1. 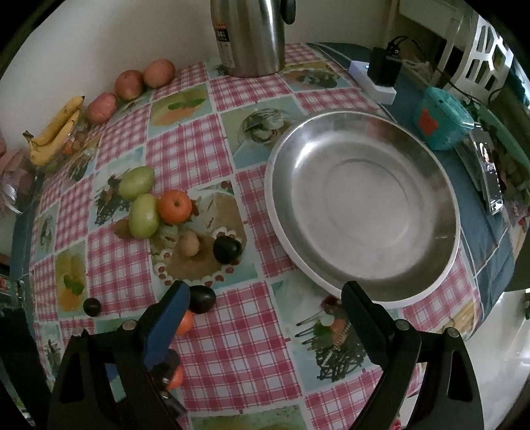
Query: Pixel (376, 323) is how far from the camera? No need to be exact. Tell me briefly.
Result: Maybe 7 cm.
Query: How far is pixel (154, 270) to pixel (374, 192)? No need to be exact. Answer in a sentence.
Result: It's about 27 cm.
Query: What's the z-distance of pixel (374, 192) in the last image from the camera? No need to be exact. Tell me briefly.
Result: Close to 21 cm.
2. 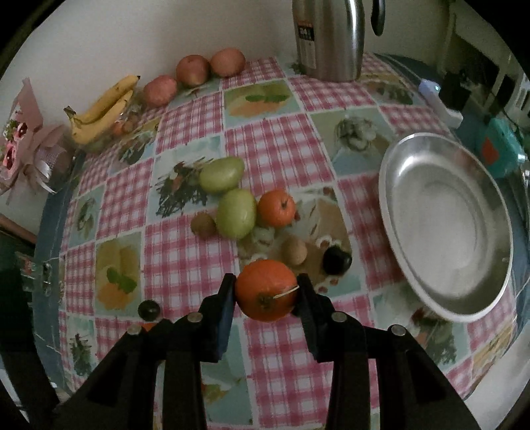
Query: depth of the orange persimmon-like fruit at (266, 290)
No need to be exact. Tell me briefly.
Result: Maybe 10 cm.
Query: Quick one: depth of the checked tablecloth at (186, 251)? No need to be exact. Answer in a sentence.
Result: Its depth is about 22 cm.
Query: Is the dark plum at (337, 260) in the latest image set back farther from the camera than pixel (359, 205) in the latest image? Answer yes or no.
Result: No
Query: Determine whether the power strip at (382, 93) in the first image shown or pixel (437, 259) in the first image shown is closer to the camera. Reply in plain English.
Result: Pixel (437, 259) in the first image shown, by the look of it.
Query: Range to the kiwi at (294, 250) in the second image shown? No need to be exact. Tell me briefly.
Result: Depth: 18 cm.
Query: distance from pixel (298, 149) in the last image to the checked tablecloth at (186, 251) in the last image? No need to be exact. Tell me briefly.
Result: Best guess: 18 cm.
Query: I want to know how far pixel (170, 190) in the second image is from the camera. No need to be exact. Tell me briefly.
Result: 26 cm.
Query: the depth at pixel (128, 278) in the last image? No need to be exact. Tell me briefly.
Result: Roughly 22 cm from the viewpoint.
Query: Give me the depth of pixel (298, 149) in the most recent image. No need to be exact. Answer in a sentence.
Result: It's about 24 cm away.
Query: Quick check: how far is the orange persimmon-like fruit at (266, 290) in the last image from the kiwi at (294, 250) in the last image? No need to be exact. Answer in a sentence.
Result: My estimate is 8 cm.
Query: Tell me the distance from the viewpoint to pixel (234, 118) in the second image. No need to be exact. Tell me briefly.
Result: Approximately 28 cm.
